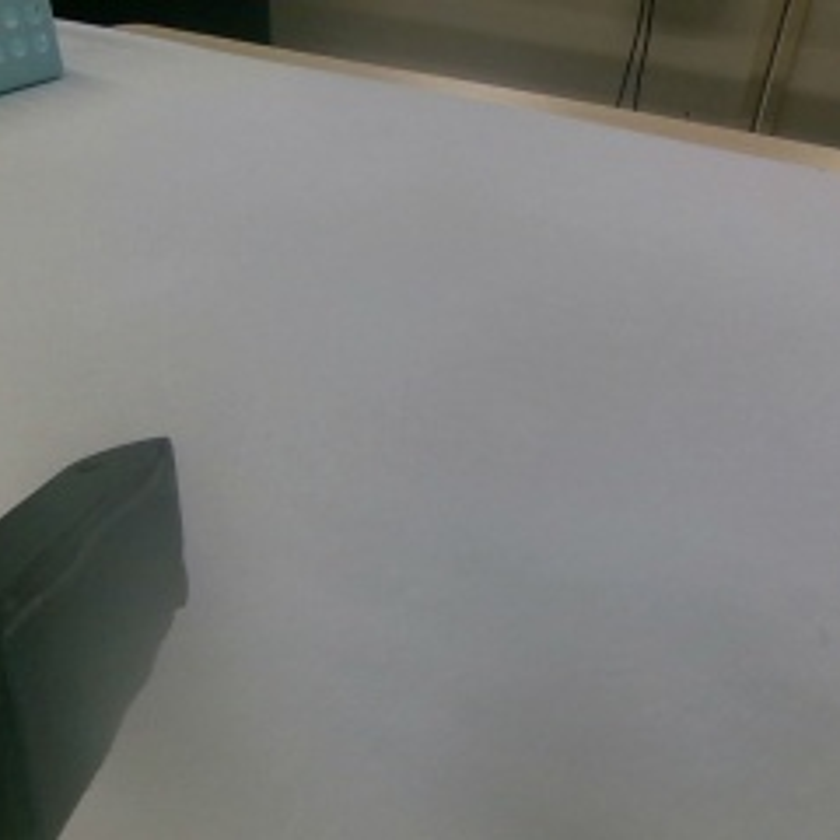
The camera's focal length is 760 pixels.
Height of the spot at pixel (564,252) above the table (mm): 0
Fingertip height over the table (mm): 63
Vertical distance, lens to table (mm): 139
